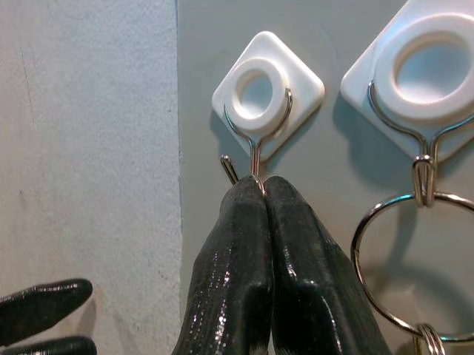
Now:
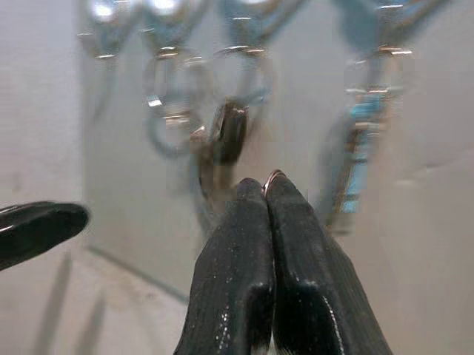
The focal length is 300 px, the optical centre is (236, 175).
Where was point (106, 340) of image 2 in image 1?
out of view
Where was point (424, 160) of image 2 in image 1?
out of view
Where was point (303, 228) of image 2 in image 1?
on the gripper
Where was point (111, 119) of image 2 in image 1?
hidden
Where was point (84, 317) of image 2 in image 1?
out of view
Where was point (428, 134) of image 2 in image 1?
out of view
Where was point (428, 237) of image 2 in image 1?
out of view
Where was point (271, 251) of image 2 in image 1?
on the gripper
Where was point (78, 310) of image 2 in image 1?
out of view
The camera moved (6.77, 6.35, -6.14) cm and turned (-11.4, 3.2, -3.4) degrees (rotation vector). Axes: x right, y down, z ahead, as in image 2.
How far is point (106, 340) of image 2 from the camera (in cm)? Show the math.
In image 1: out of view, so can't triangulate
Depth by eye ≈ 28.5 cm
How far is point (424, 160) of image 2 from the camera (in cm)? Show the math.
In image 1: out of view, so can't triangulate
Depth by eye ≈ 10.9 cm
